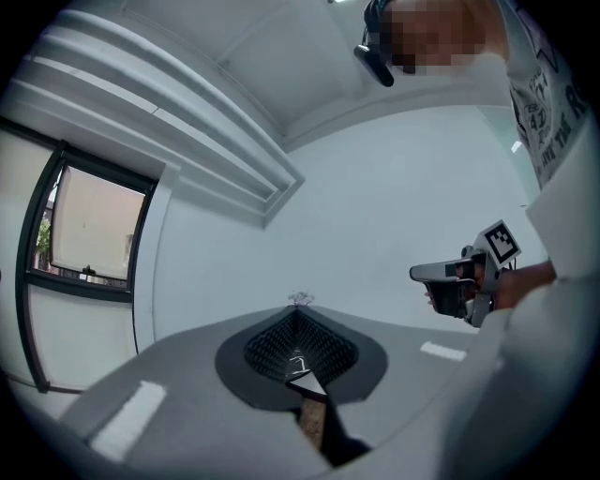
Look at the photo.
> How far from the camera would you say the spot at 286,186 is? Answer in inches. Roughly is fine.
It's 57 inches away.
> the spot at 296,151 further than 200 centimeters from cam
no
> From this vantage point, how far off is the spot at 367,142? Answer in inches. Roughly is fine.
The depth is 43 inches.
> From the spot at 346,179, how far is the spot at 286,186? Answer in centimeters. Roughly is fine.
62 centimeters
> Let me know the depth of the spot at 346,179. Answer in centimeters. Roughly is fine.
113 centimeters or so.
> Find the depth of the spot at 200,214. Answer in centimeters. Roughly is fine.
92 centimeters, roughly.
